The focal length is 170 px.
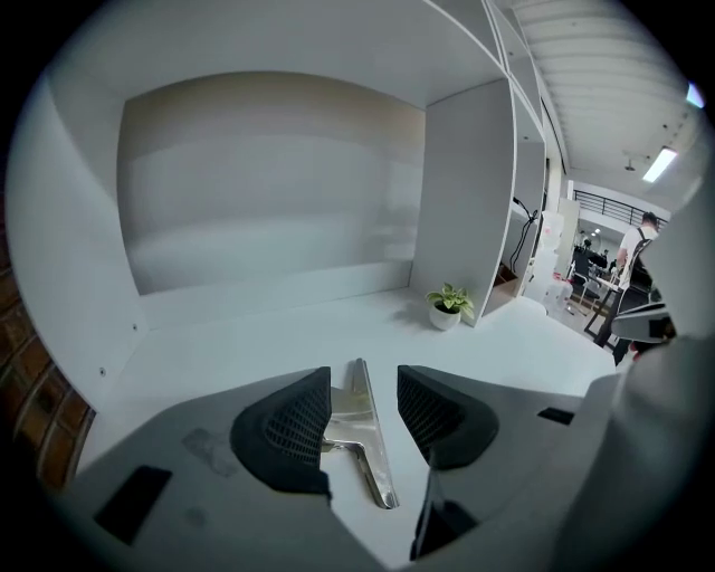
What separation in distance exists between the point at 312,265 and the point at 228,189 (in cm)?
27.8

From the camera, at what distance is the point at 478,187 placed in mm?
252

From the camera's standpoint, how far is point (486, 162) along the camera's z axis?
223 millimetres

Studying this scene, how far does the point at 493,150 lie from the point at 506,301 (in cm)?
36.6

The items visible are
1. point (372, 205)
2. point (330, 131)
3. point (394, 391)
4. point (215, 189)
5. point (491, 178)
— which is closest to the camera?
point (394, 391)

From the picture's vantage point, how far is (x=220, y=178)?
0.885 feet

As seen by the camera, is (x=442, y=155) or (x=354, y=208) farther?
(x=354, y=208)

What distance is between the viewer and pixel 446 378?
0.070 m

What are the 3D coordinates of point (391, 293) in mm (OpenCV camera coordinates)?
(84, 20, 448)

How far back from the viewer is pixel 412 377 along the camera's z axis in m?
0.077

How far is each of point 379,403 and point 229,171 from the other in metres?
0.510

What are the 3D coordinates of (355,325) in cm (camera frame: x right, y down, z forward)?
(-0.9, 7.6, 31.7)

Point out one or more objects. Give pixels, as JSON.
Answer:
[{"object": "metal clip", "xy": [364, 431]}]

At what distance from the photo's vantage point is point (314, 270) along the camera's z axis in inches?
14.05

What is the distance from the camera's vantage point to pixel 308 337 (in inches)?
10.94

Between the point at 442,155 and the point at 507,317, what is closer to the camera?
the point at 442,155

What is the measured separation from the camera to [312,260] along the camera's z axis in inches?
17.59

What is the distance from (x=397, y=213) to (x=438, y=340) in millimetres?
399
